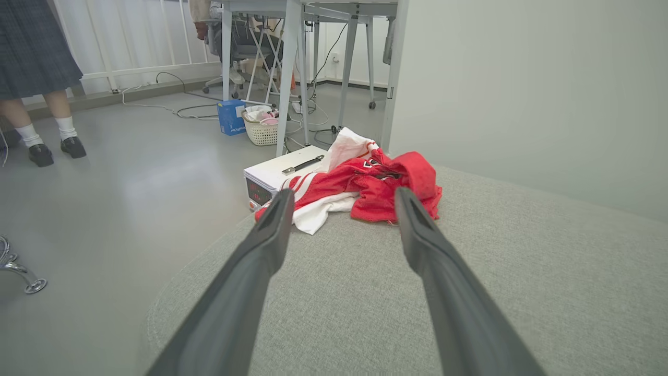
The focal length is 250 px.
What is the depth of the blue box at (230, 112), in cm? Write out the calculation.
Physical size ≈ 21.0 cm
Opposite edges: (230, 100), (231, 135)
Size in pixels = √((231 - 230)² + (135 - 100)²) = 35 px
Depth = focal length · physical size / size in pixels = 250 · 21.0 / 35 = 150.0 cm
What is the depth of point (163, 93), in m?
2.526
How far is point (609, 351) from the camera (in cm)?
19.7
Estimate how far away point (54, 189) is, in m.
1.089
